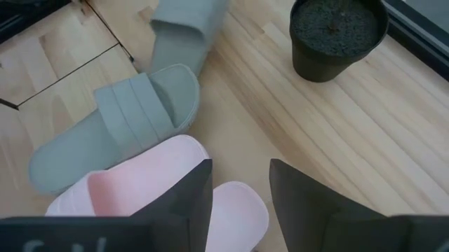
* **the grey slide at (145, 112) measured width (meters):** 0.098
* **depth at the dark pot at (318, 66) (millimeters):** 317
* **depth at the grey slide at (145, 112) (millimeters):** 291
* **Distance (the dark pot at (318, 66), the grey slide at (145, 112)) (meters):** 0.244
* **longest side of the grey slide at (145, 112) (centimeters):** 25.5
